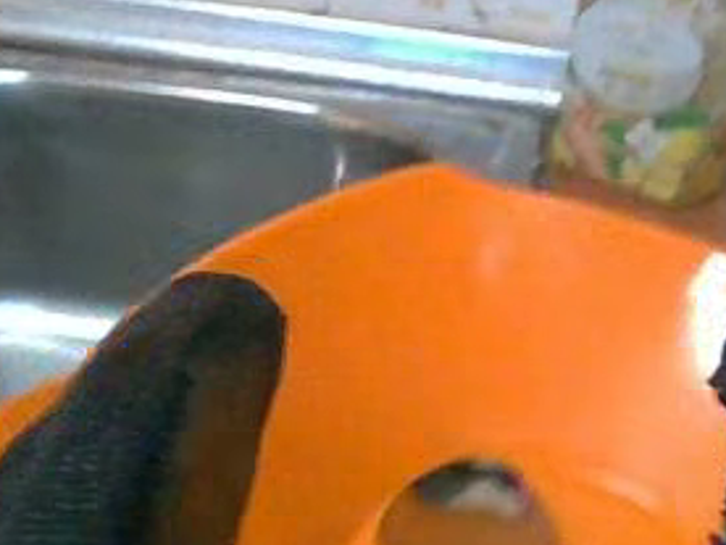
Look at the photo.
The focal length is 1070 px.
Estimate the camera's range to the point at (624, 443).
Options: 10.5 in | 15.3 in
10.5 in
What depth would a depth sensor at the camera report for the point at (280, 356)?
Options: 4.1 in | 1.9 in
4.1 in
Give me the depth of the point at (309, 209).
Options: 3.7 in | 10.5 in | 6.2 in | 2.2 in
10.5 in
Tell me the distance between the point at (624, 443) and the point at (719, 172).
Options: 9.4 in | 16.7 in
9.4 in
